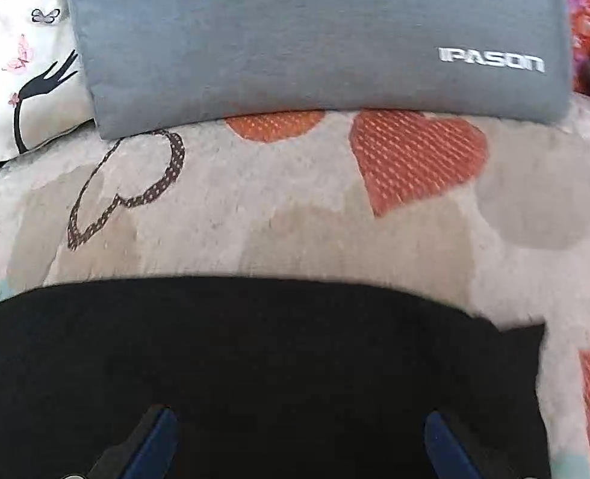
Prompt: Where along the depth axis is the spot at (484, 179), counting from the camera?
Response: Around 191 mm

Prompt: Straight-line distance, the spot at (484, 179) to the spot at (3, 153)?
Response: Around 446 mm

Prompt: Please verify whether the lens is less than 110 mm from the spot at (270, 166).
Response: No

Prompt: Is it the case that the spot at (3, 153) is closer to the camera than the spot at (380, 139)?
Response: No

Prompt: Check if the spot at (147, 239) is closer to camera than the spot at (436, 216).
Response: No

